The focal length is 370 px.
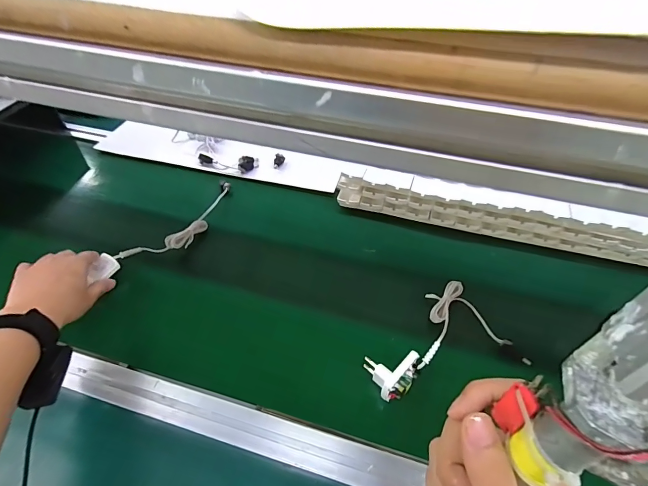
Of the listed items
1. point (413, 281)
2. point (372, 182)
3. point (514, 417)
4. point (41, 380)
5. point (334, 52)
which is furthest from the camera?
point (372, 182)

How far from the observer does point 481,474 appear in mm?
184

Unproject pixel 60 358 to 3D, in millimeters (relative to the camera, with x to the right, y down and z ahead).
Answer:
(-277, 121, 388)

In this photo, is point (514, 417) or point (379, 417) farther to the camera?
point (379, 417)

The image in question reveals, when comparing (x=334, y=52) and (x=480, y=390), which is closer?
(x=334, y=52)

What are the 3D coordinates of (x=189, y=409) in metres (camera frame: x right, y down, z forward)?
(-0.157, 0.195, 0.433)

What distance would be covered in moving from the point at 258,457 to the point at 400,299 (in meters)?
0.268

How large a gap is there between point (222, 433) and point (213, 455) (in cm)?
2.3

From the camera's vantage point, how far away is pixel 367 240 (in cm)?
70.6

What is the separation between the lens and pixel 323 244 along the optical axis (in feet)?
2.269

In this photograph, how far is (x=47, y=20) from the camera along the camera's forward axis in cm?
13.4

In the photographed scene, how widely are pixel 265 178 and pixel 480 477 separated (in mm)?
624

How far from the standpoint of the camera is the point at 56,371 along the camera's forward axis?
0.386 meters

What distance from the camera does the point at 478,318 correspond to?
50.6cm

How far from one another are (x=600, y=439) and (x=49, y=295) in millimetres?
481

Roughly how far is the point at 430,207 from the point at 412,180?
0.175 ft

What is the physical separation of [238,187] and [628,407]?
654 mm

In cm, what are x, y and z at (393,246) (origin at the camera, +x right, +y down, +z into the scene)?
(13.2, 0.7, 70.0)

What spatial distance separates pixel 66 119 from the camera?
80.8 centimetres

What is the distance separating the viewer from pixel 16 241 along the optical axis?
74.9 centimetres

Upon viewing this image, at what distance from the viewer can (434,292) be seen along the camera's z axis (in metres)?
0.525

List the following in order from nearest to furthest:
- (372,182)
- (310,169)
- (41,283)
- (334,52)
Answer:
(334,52)
(41,283)
(372,182)
(310,169)
